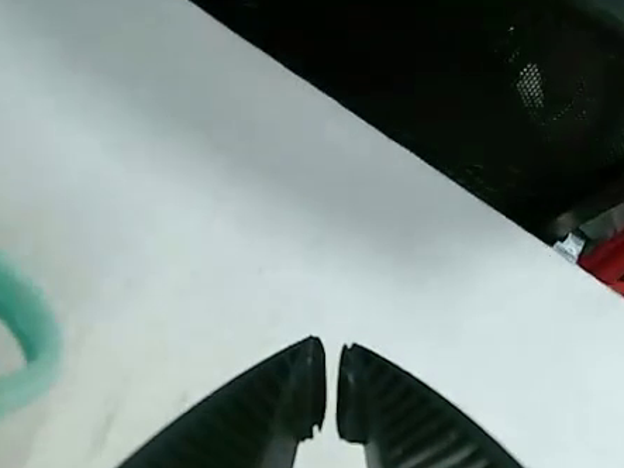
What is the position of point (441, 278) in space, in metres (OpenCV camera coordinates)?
(0.095, 0.033, 0.460)

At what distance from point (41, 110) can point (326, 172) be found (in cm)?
18.8

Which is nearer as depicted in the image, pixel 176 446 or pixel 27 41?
pixel 176 446

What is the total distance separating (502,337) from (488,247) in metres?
0.07

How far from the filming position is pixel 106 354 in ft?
1.17

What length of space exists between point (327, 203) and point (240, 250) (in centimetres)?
7.7

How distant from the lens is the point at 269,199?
0.44 metres

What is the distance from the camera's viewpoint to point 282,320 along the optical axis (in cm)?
39.8

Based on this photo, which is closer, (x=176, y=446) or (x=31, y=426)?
(x=176, y=446)

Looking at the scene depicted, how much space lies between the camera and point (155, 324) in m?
0.37

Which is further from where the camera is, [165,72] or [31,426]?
[165,72]

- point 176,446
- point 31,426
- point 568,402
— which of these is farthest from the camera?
point 568,402

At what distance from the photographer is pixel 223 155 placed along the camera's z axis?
0.44 metres

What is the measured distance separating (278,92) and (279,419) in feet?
1.30

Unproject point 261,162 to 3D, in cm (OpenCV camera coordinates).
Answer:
(-3.5, -5.0, 45.1)

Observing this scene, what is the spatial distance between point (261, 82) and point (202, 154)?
0.270 feet

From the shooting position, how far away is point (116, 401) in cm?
34.5

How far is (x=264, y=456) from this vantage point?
10.0 centimetres

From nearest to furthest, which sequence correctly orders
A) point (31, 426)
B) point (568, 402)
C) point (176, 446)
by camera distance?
point (176, 446) < point (31, 426) < point (568, 402)

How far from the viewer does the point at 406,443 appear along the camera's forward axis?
0.330 ft

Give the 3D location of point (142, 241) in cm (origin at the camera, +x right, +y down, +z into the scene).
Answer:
(-10.2, 0.5, 39.5)

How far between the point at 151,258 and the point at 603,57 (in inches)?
13.15

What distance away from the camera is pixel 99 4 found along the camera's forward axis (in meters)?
0.46
